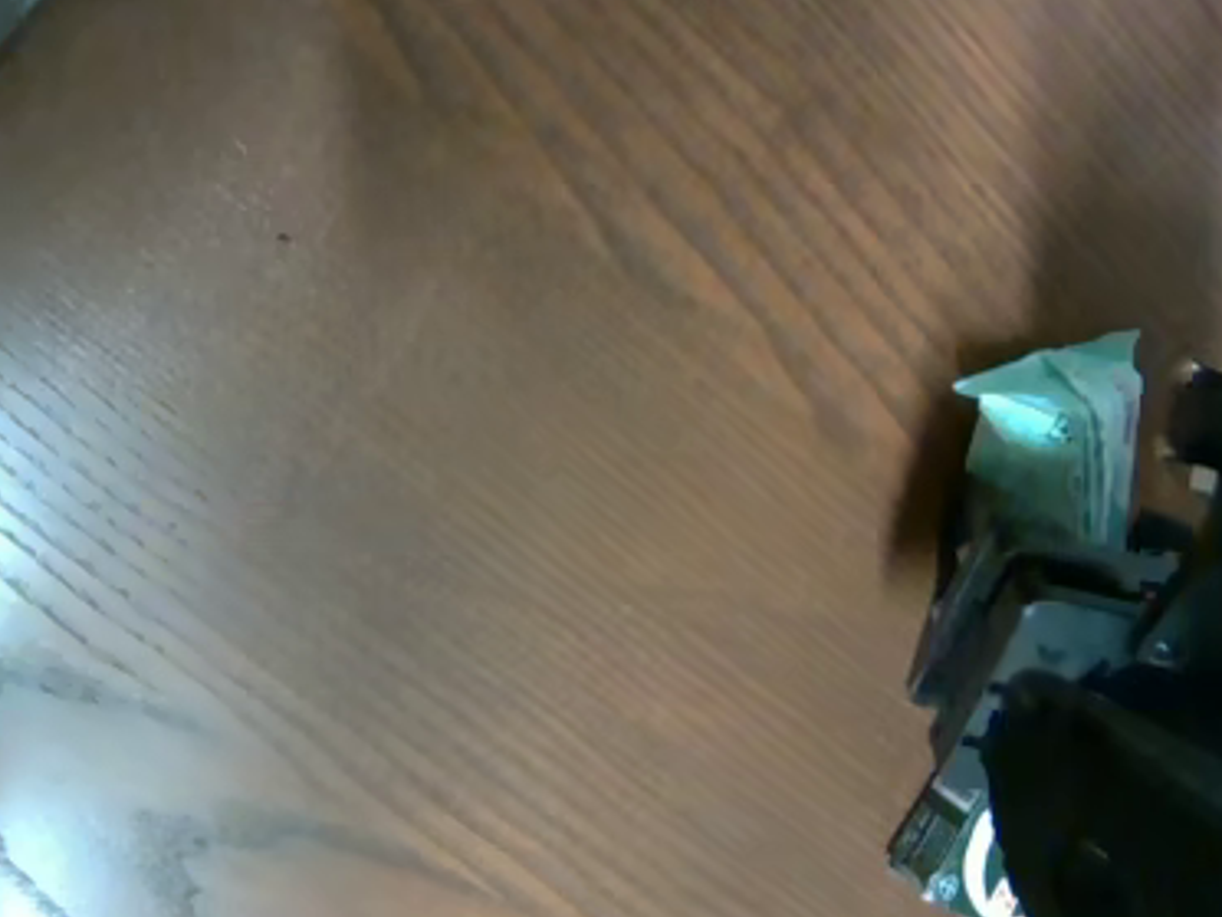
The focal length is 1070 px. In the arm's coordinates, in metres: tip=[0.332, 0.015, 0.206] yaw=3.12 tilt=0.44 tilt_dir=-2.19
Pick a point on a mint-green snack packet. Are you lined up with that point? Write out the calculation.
Mint-green snack packet: pixel (1052, 451)
Going straight down, the gripper lands at: (267, 404)
Gap right in the image ≈ 0.230 m
Gap up in the image ≈ -0.015 m
Image right, in the arm's axes = (cos(yaw), sin(yaw)) = (cos(3.12), sin(3.12)) = (-1.000, 0.022)
Image up, in the arm's axes = (-sin(yaw), cos(yaw)) = (-0.022, -1.000)
Move = gap right · image right + gap up · image up = 0.230 · (-1.000, 0.022) + (-0.015) · (-0.022, -1.000) = (-0.230, 0.020) m
New position = tip + move = (0.332, 0.015) + (-0.230, 0.020) = (0.102, 0.035) m
Distance to move = √((-0.230)² + 0.020²) = 0.231 m
Lined up (within 0.02 m)? 0.231 ≥ 0.02, so no
